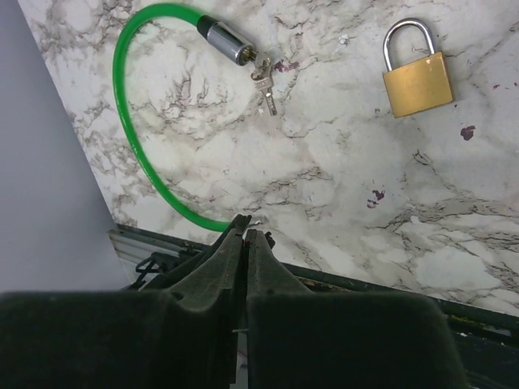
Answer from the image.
### Without any mirroring error, which side of the gripper does the brass padlock show up on in the camera image, left or right?
Right

### If you push the silver shackle sideways from its right side, as seen from the camera, does it move toward the gripper or away from the gripper?
Toward the gripper

